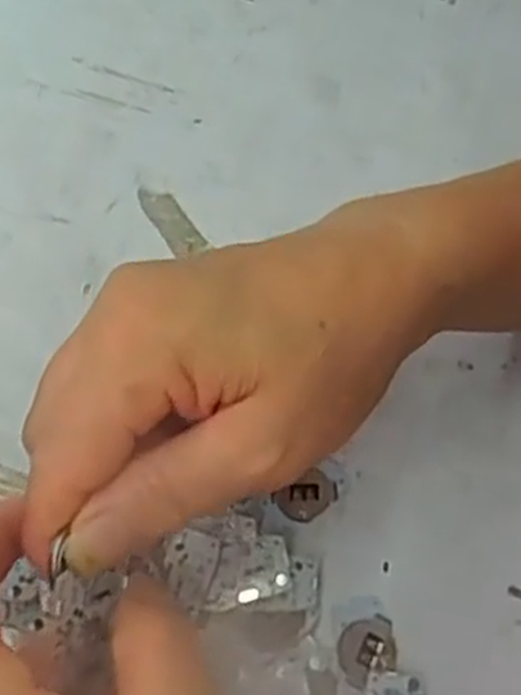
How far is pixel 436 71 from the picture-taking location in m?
0.41

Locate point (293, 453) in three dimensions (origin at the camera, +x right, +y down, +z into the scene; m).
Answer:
(0.008, 0.026, 0.234)

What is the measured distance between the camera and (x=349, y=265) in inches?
9.49

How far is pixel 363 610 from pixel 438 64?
24.2cm

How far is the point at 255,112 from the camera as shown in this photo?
39.2 cm

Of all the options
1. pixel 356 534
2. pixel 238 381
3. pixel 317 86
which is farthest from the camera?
pixel 317 86

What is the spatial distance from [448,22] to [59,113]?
190 mm

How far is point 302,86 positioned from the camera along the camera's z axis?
396 millimetres

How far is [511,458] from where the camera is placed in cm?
33.1

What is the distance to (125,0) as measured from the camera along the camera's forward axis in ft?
1.36

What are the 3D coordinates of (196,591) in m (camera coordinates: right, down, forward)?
(-0.020, 0.074, 0.294)

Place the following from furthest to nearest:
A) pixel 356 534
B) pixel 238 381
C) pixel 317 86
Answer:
pixel 317 86 → pixel 356 534 → pixel 238 381

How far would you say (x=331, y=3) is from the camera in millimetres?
419

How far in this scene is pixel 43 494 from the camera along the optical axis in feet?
0.76

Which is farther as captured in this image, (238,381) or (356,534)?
(356,534)

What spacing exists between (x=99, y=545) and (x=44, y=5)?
0.29 m

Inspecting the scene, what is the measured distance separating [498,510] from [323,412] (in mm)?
116

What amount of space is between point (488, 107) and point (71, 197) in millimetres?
191

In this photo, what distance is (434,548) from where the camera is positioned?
0.32 metres

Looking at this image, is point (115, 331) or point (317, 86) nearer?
point (115, 331)

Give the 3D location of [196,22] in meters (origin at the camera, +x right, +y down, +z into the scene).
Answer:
(-0.030, -0.153, 0.409)

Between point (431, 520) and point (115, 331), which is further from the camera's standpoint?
point (431, 520)

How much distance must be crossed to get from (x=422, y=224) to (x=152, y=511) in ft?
0.35
